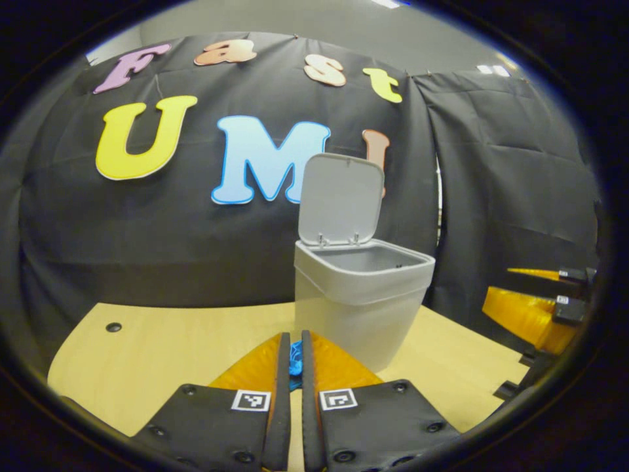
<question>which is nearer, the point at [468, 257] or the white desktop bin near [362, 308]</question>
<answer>white desktop bin near [362, 308]</answer>
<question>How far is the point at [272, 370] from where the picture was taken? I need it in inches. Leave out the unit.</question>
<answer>2.9</answer>
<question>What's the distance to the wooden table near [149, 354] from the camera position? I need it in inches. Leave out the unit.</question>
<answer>11.4</answer>
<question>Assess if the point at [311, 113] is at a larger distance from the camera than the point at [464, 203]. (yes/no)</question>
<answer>No.</answer>
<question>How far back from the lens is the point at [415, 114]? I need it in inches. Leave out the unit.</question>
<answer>31.2</answer>
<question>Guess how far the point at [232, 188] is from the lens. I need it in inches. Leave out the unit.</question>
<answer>20.9</answer>
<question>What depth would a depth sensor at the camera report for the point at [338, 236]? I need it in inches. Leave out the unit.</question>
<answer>18.0</answer>
